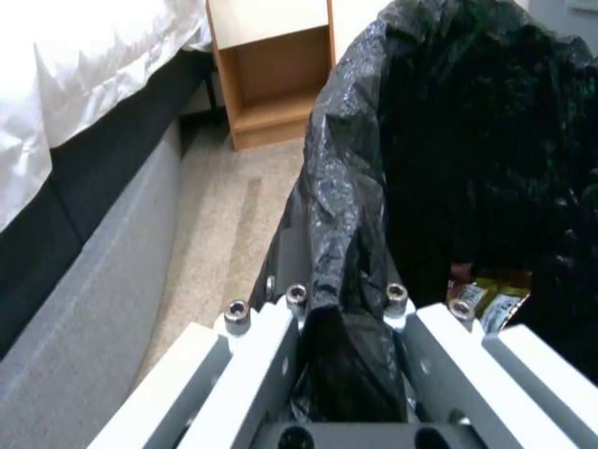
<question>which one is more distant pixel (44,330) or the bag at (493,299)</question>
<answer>Pixel (44,330) is deeper.</answer>
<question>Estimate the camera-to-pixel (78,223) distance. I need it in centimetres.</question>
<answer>46.9cm or so.</answer>
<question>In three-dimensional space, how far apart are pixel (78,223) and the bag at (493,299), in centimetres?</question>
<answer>It comes to 54.5cm.</answer>
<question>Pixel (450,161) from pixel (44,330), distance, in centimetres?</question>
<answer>roughly 46.4cm</answer>
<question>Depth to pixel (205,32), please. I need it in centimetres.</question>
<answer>About 99.1cm.</answer>
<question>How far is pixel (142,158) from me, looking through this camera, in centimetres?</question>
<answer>Around 68.5cm.</answer>
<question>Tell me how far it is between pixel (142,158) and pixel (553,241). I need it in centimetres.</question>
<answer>It comes to 72.2cm.</answer>
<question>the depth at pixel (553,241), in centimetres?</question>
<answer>19.6cm.</answer>
